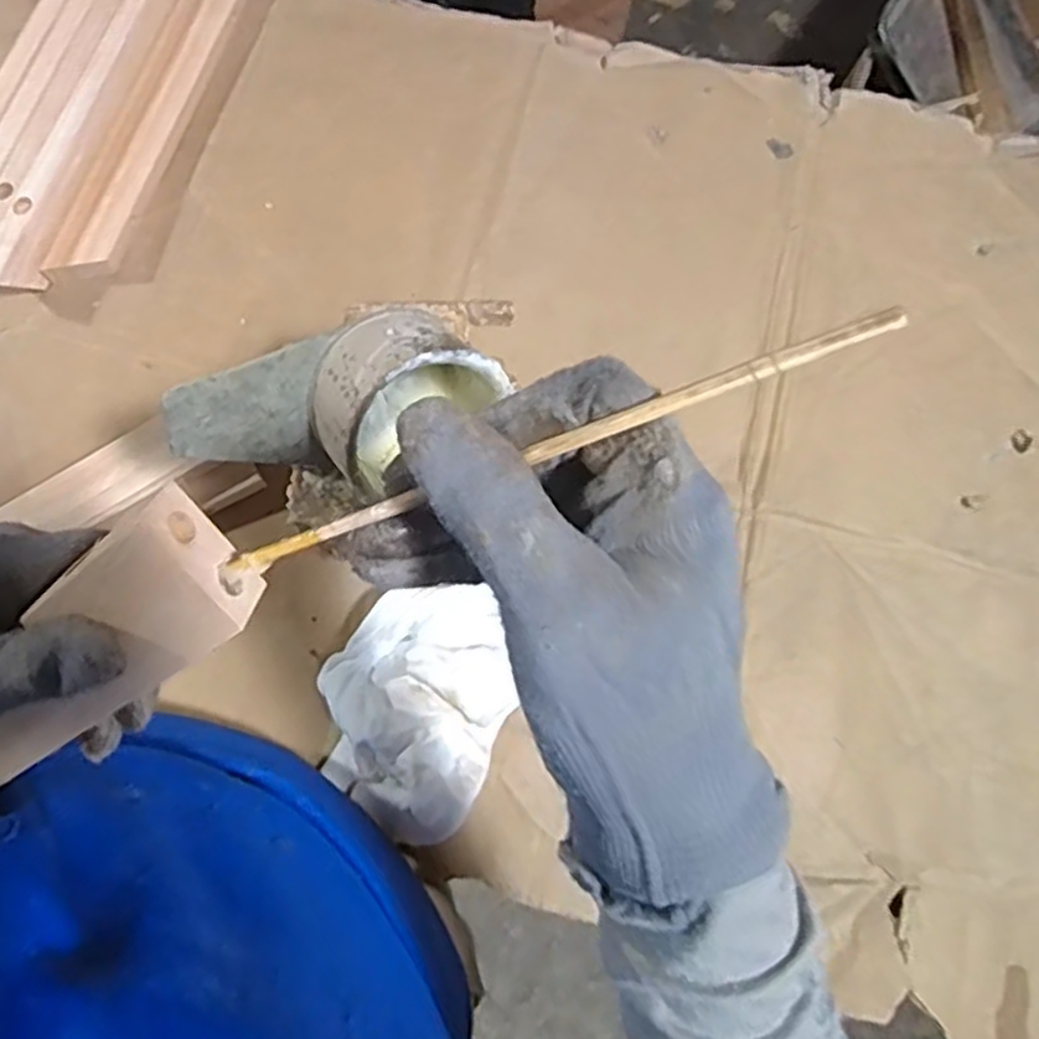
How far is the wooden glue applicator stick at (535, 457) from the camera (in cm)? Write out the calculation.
Edge pixels: (224, 572), (906, 317)
True size ~ 18.1 cm
Apparent size = sqrt((906 - 224)**2 + (572 - 317)**2) = 728 px
Focal length ~ 790 px
Depth = focal length * true size / apparent size = 790 * 18.1 / 728 = 19.6 cm
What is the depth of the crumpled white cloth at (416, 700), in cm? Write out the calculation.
Edge pixels: (416, 588), (416, 848)
True size ~ 15.5 cm
Apparent size = 848 - 588 = 260 px
Depth = focal length * true size / apparent size = 790 * 15.5 / 260 = 47.1 cm
